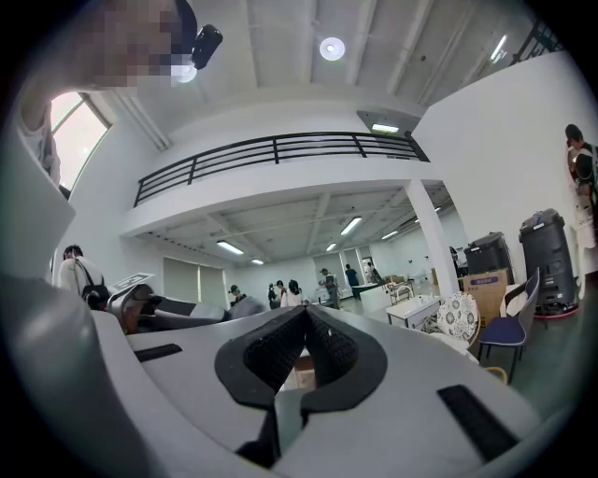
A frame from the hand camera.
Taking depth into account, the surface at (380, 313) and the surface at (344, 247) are 3.23 metres apart.
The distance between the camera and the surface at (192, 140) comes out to 2.25 metres.
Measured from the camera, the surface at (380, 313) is 3.66 metres away.
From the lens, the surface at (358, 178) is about 1.79 metres away.
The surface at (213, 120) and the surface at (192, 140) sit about 0.68 metres from each other.
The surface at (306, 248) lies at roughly 5.47 metres from the camera.
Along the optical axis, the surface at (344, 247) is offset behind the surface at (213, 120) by 3.92 metres.
